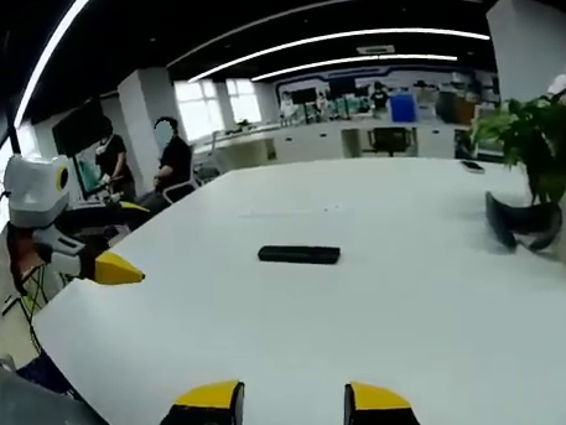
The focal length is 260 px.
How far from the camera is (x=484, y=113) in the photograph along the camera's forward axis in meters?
1.719

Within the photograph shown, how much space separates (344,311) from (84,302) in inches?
23.06

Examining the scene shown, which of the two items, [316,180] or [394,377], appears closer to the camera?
[394,377]

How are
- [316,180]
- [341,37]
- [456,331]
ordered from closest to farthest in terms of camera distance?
[456,331] < [316,180] < [341,37]

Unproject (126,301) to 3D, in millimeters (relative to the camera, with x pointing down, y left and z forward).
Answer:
(167, 320, 440)

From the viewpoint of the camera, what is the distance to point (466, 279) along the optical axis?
30.9 cm

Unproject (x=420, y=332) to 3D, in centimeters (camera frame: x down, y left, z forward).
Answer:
(13.6, -16.3, 25.3)

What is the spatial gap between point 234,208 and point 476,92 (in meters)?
5.446

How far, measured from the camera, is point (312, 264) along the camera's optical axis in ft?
1.419

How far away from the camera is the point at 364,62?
468.3 centimetres

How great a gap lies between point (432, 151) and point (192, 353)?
2599 mm

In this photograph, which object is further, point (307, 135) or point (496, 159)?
point (307, 135)

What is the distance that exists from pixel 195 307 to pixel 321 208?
0.383m

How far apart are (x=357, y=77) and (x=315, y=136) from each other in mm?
3242

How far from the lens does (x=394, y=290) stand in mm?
330

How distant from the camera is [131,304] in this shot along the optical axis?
42.9cm

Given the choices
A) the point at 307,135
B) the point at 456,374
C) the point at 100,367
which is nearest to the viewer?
the point at 456,374

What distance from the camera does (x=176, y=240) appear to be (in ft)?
2.166

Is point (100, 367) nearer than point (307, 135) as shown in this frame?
Yes

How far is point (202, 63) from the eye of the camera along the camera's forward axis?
420.6 centimetres

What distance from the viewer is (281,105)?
5.181 m

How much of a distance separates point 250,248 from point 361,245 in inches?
8.67

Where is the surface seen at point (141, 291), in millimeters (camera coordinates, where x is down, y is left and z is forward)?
(152, 293, 464)
